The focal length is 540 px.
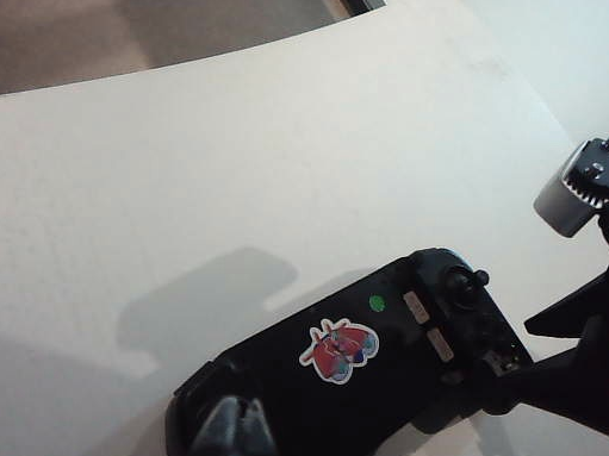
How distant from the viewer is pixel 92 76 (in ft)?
4.048

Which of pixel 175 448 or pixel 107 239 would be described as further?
pixel 107 239

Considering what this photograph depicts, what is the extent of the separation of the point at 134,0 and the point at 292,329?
1.329m

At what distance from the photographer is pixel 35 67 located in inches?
46.68

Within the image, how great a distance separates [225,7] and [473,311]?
138.9 centimetres

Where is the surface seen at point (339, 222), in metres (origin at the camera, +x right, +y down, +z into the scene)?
(0.024, -0.004, 0.382)

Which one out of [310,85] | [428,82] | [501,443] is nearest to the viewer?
[501,443]

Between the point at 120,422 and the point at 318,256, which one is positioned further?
the point at 318,256

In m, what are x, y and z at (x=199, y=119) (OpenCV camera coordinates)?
(-0.072, -0.075, 0.369)

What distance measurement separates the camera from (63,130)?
1.060 feet

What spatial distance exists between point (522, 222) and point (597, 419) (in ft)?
0.738

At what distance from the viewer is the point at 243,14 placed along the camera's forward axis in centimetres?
153.1

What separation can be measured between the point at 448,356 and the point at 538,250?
167 mm

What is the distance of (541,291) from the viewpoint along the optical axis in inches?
17.16

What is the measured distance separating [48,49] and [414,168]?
43.04 inches

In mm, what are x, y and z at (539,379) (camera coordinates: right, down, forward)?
(125, 80, 296)

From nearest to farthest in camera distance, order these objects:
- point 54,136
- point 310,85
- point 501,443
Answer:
point 54,136 < point 501,443 < point 310,85

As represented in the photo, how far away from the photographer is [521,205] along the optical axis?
0.470m

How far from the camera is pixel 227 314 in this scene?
319 mm

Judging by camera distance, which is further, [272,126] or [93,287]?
[272,126]

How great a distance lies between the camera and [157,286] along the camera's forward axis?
309 millimetres

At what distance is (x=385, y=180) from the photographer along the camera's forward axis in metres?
0.418

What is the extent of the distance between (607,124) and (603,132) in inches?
0.77
